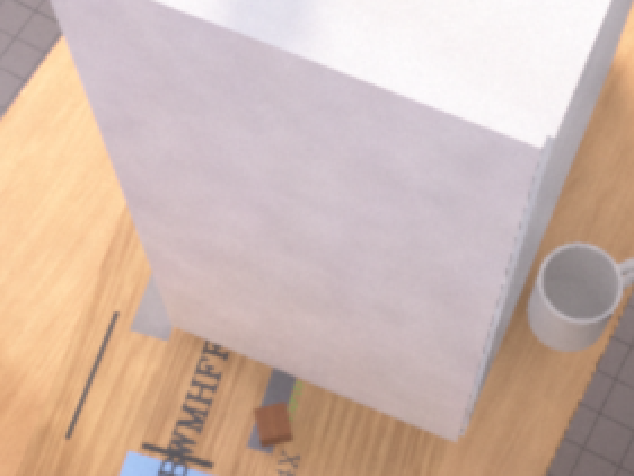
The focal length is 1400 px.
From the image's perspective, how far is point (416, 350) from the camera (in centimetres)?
97.5

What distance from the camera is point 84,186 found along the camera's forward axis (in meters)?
1.246

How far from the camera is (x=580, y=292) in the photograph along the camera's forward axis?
47.01 inches

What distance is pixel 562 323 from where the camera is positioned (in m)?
1.118

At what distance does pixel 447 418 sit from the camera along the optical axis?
1.097m

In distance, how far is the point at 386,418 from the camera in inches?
45.76
